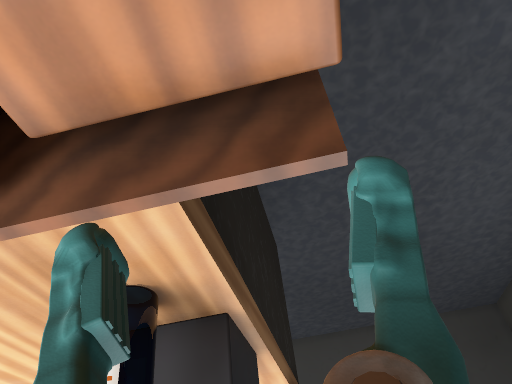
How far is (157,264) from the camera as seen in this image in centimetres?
40.7

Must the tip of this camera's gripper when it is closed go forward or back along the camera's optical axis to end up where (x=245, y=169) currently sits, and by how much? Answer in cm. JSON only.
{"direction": "forward", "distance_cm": 3.1}

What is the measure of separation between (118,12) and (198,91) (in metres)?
0.04

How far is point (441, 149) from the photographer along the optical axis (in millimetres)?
1478

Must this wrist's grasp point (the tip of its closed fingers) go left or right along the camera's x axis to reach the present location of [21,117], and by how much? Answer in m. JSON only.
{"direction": "left", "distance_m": 0.084}

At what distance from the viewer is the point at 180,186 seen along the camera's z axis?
0.510 ft

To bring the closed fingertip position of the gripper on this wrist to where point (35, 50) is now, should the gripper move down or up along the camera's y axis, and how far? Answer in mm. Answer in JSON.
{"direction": "up", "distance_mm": 56}

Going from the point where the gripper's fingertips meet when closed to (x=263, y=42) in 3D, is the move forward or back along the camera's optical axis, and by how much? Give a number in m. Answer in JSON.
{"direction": "forward", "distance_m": 0.018}

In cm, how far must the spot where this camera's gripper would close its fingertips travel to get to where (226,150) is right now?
4.8

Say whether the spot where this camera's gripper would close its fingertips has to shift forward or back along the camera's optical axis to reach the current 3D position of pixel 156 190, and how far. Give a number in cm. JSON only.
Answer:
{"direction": "forward", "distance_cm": 3.4}

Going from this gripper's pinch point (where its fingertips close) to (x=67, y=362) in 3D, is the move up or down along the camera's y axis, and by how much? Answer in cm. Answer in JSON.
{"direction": "down", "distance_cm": 2.8}

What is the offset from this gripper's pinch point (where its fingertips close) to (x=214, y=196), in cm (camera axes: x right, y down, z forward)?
(-5.9, -0.1, 51.3)

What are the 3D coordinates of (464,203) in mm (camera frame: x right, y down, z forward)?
(935, 52, 1769)

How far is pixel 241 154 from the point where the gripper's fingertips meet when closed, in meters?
0.04

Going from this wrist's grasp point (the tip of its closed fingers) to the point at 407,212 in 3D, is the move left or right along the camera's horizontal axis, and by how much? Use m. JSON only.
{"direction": "right", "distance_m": 0.044}

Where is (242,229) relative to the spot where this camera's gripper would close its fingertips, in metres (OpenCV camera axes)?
(-0.022, 0.073, 0.730)

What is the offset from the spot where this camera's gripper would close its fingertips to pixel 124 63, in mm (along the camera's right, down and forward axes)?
(-40, -54, 19)

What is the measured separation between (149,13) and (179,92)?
0.104 ft

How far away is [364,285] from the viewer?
87 millimetres

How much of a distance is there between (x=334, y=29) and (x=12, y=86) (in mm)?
118
